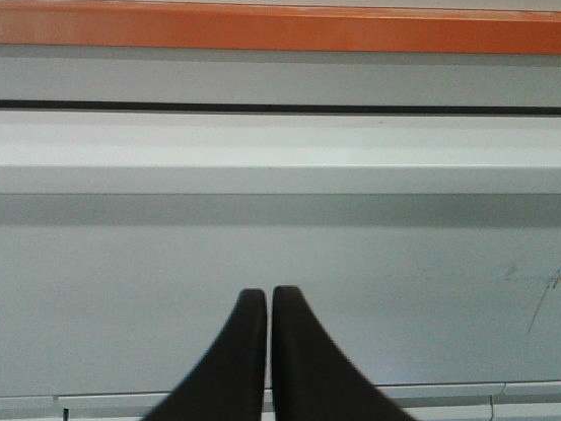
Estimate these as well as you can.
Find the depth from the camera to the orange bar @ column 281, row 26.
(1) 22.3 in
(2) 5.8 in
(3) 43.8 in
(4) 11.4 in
4
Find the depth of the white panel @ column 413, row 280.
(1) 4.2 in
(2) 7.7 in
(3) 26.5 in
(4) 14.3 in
4
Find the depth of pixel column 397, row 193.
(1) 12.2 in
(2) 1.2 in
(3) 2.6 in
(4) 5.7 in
1
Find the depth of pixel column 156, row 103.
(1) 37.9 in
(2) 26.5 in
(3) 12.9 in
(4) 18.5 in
3
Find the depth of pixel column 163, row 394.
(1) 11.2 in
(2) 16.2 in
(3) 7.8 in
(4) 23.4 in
2
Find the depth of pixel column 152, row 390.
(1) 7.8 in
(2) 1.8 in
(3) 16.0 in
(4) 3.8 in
3
